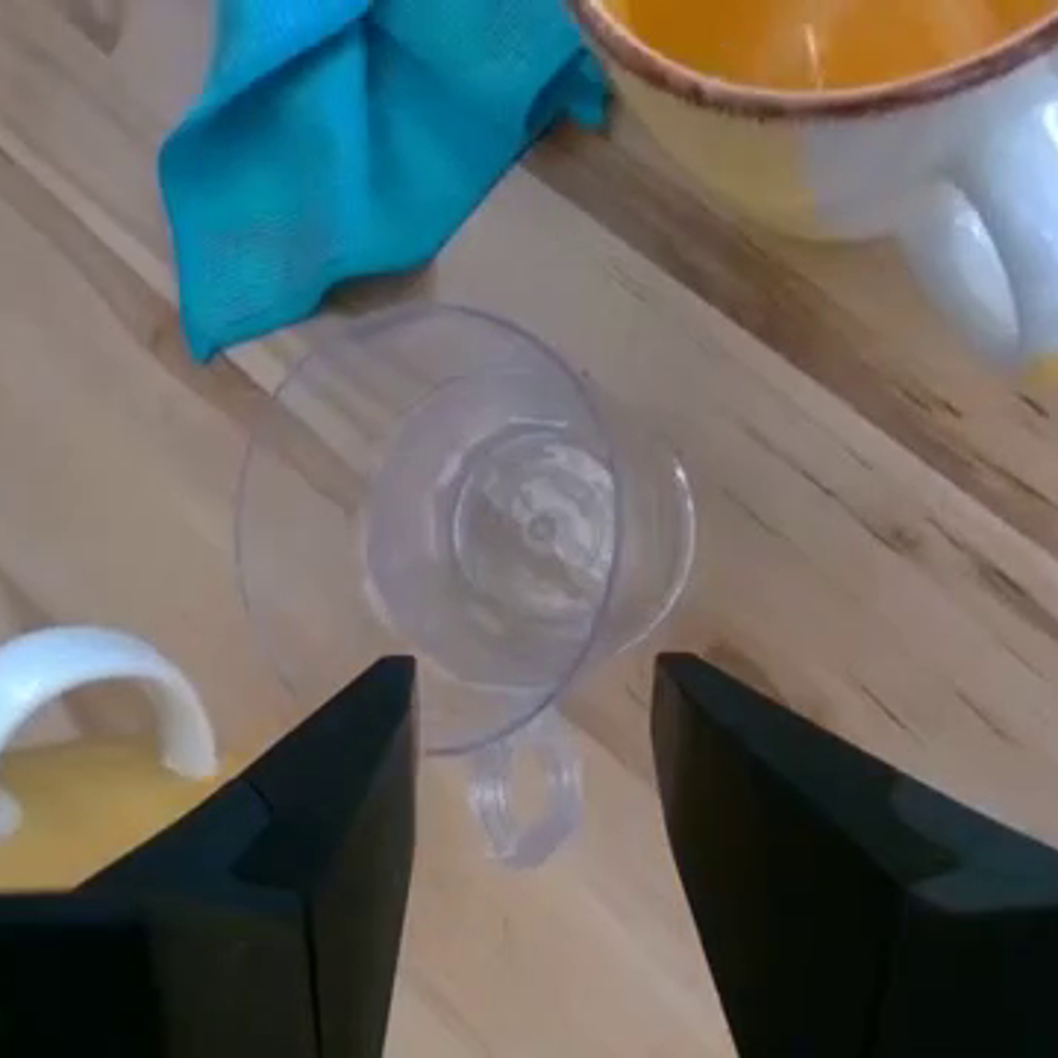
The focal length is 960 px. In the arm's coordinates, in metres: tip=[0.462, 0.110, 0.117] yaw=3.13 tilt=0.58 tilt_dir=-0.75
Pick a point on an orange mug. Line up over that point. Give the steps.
Orange mug: pixel (880, 107)
Spot straight below the gripper: (733, 619)
Error right in the picture ~ 0.034 m
Error up in the picture ~ 0.068 m
Picture right, in the arm's axes = (cos(yaw), sin(yaw)) = (cos(3.13), sin(3.13)) = (-1.000, 0.012)
Picture up, in the arm's axes = (-sin(yaw), cos(yaw)) = (-0.012, -1.000)
Move = error right * picture right + error up * picture up = 0.034 * (-1.000, 0.012) + 0.068 * (-0.012, -1.000) = (-0.035, -0.068) m
Target = tip + move = (0.462, 0.110) + (-0.035, -0.068) = (0.427, 0.042) m
Distance to move = sqrt((-0.035)**2 + (-0.068)**2) = 0.076 m
Lined up before moving (within 0.02 m)? 0.076 >= 0.02, so no
